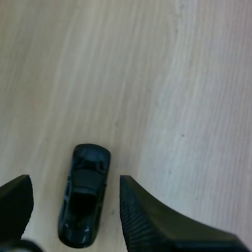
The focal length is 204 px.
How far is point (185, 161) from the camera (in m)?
0.156
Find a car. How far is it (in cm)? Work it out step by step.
Position in the image: (84, 205)
Edge pixels: (64, 192), (103, 200)
Span in the image = √((103 − 64)² + (200 − 192)²) = 40 px
Physical span ≈ 2.6 cm
Depth = focal length × physical span / span in the image = 204 × 2.6 / 40 = 13.3 cm
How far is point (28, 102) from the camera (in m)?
0.159
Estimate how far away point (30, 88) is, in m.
0.160
